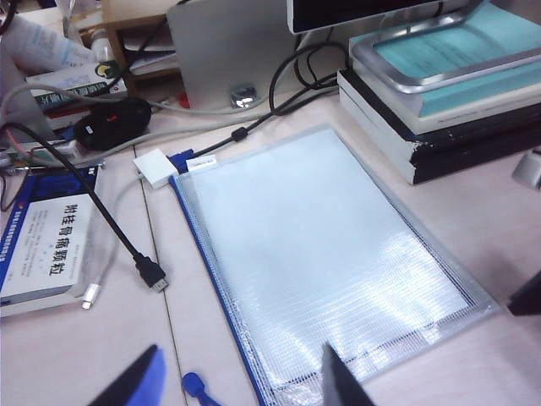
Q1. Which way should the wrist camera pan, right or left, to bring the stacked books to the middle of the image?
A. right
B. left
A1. A

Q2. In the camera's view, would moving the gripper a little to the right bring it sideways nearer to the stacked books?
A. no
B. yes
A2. B

